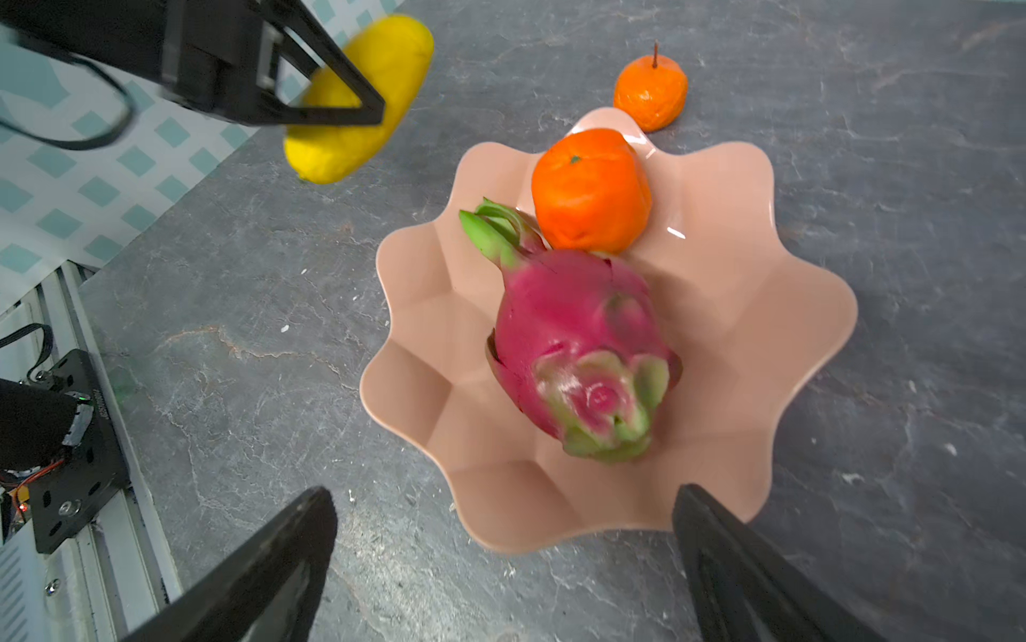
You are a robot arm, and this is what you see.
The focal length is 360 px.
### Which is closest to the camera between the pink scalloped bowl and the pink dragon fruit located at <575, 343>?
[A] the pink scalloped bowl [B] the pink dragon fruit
[B] the pink dragon fruit

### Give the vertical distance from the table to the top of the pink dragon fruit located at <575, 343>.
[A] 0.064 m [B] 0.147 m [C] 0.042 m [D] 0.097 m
[D] 0.097 m

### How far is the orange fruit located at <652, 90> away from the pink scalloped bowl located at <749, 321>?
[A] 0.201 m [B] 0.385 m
[A] 0.201 m

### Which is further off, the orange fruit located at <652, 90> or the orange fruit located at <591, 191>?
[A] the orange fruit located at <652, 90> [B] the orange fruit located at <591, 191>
[A] the orange fruit located at <652, 90>

